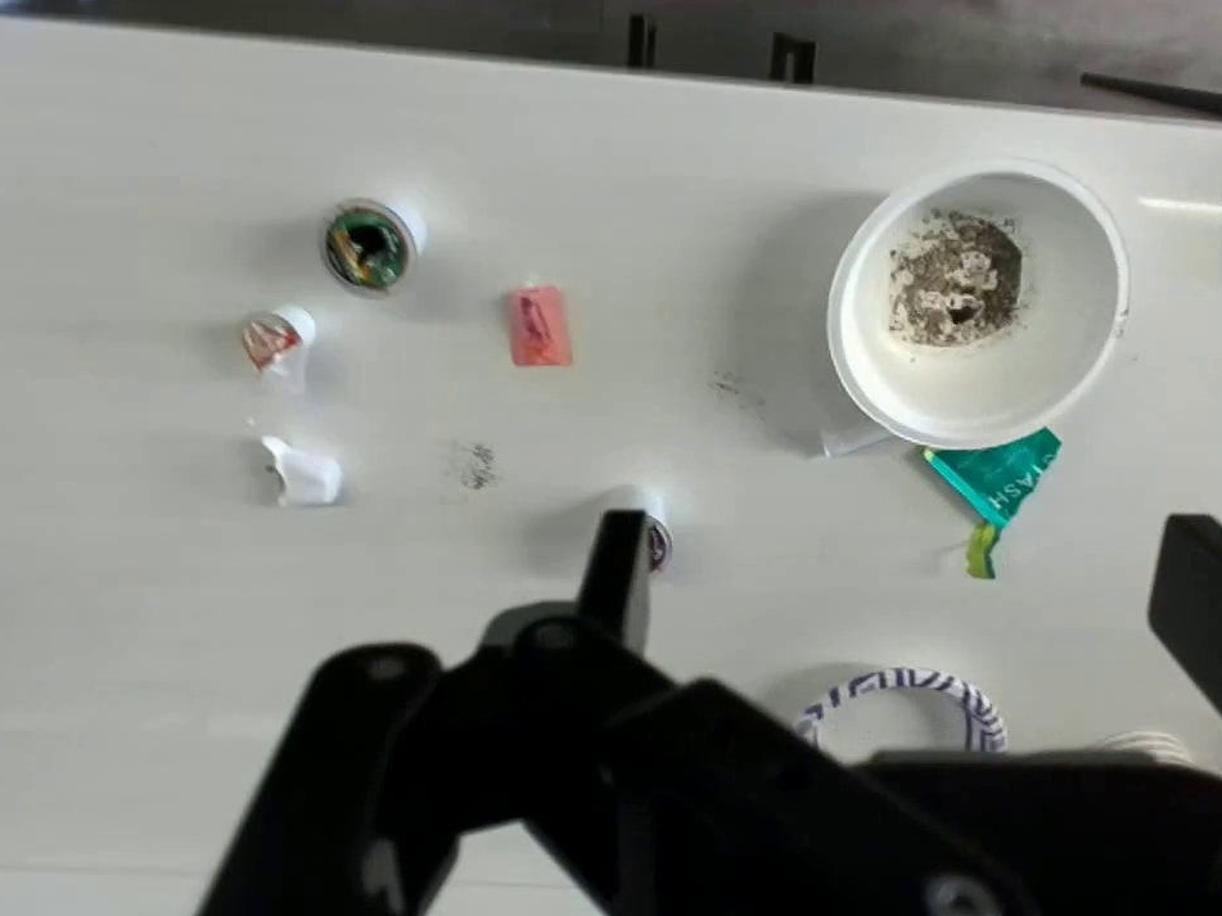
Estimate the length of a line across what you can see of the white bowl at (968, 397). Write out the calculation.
True span ≈ 15.3 cm
Edges: (829, 346), (1126, 268)
Span in the image = √((1126 - 829)² + (346 - 268)²) = 307 px
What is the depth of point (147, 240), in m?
0.51
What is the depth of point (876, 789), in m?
0.08
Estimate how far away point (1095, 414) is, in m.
0.56
